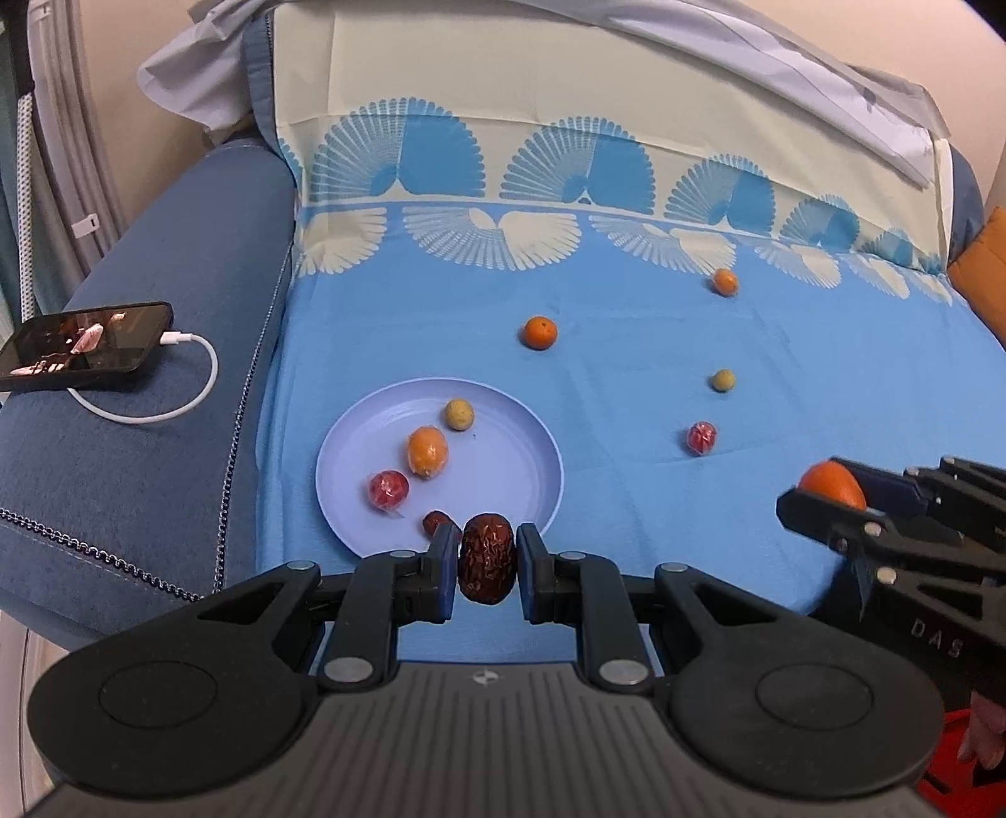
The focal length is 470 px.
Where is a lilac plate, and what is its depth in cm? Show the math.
Position in the image: (504, 467)
Edges: (316, 480), (556, 445)
Apparent span = √((556 − 316)² + (480 − 445)²) = 243 px
Physical span ≈ 20.5 cm
Distance = focal length × physical span / apparent span = 470 × 20.5 / 243 = 39.7 cm
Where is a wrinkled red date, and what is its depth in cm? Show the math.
Position in the image: (487, 560)
Edges: (484, 603), (490, 513)
Apparent span = √((490 − 484)² + (603 − 513)²) = 90 px
Physical span ≈ 2.7 cm
Distance = focal length × physical span / apparent span = 470 × 2.7 / 90 = 14.1 cm
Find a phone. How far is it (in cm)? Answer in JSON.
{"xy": [92, 359], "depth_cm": 22.5}
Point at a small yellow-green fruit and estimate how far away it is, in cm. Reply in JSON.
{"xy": [459, 416], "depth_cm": 42.0}
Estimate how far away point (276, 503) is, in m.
0.346
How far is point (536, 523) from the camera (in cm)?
36.6
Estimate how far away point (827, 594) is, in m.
0.337
